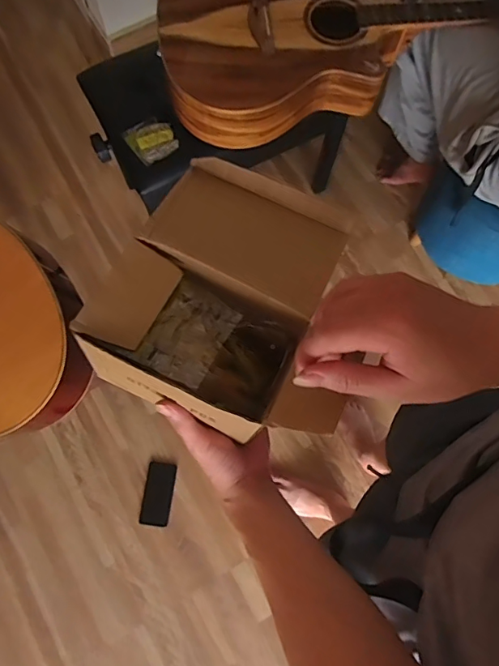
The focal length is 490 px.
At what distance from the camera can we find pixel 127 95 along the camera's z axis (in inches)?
46.24

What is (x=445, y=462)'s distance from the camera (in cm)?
48.0

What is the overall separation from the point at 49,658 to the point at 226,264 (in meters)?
1.416

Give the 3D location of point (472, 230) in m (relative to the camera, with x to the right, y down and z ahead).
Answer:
(0.552, -0.253, 1.200)

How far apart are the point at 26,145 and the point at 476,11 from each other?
150.5 cm

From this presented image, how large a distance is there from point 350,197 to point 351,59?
0.680 m

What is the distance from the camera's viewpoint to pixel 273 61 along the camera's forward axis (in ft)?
3.326

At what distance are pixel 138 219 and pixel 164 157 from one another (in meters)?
0.639

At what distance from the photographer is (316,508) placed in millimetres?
1309

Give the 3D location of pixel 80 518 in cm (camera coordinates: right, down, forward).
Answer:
(-48.5, 53.4, 139.5)

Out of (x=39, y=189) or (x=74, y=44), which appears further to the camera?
(x=74, y=44)

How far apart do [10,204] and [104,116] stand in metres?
0.693

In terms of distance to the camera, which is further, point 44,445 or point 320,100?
point 44,445

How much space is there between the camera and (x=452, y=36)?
110.1 cm

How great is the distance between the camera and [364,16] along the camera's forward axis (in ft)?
3.419

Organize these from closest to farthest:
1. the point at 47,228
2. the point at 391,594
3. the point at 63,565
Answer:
the point at 391,594 → the point at 63,565 → the point at 47,228

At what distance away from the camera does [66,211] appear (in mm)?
1666

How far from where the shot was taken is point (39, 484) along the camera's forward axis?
142.5 centimetres

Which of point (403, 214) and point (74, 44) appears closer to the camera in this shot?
point (403, 214)

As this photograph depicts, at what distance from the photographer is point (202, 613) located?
1.322m

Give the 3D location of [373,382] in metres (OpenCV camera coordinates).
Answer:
(0.075, 0.030, 0.295)

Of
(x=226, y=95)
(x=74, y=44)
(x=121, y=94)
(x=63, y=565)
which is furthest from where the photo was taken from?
(x=74, y=44)

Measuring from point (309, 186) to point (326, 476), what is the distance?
93.6 cm
